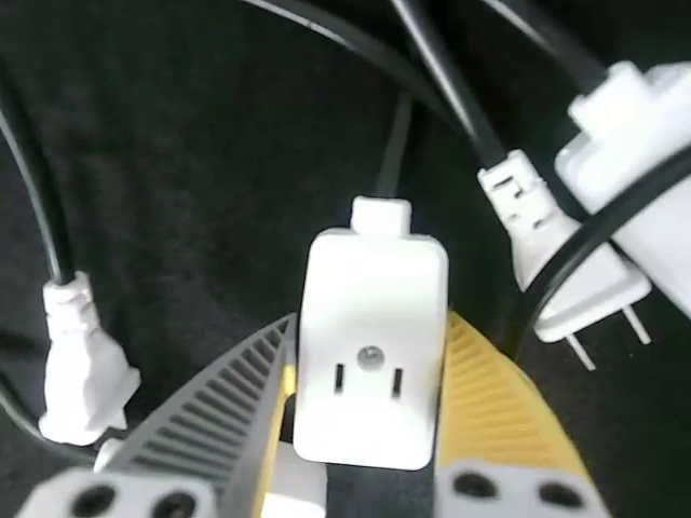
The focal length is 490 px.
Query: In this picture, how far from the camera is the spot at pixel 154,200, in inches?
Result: ~4.5 in
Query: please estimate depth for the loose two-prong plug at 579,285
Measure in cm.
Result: ~10.2 cm
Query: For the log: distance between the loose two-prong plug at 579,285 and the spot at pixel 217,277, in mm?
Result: ~81 mm
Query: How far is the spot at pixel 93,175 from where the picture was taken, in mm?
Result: ~115 mm
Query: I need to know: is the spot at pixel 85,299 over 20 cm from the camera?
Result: No
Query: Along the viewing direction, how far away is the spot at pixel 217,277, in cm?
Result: ~12.0 cm
